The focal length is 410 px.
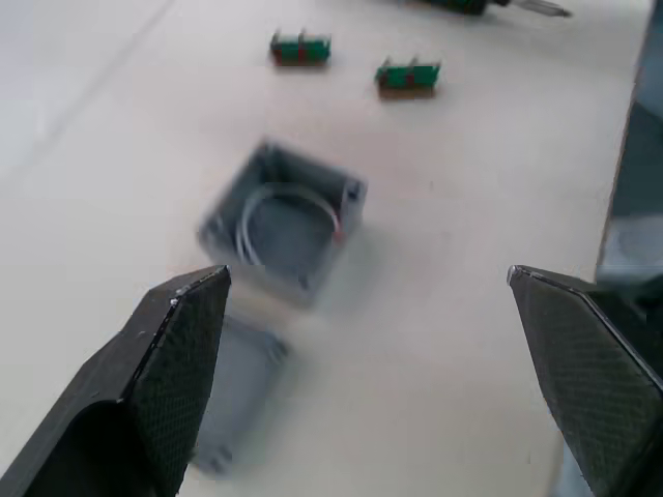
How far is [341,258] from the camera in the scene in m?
0.253

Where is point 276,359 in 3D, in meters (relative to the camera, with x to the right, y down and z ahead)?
(-0.031, 0.063, 0.226)

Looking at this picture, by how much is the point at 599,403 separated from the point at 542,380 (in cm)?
2.1

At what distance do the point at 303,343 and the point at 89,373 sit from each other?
0.176 m

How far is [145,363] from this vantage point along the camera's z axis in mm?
61

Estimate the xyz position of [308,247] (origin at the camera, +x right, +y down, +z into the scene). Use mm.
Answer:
(-15, 0, 248)

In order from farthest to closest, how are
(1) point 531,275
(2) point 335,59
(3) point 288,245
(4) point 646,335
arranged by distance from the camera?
(2) point 335,59, (3) point 288,245, (1) point 531,275, (4) point 646,335

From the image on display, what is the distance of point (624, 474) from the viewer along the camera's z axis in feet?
0.207

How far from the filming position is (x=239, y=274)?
242 millimetres

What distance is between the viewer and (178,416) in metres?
0.069

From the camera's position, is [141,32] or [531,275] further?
[141,32]

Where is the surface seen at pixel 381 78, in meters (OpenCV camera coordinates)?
(0.037, -0.125, 0.301)

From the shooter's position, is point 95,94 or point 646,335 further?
point 95,94

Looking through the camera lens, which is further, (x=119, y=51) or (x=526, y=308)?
(x=119, y=51)

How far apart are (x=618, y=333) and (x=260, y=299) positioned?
199 mm

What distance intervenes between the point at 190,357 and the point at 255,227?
0.602 ft

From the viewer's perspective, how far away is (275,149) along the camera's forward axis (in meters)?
0.239

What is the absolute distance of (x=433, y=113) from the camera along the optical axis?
304 mm

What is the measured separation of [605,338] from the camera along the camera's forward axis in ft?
0.217

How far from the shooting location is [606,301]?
7.2 centimetres

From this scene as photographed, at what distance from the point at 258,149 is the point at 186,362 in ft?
0.612

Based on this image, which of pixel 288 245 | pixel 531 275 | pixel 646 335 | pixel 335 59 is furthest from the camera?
pixel 335 59

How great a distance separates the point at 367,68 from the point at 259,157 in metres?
0.140
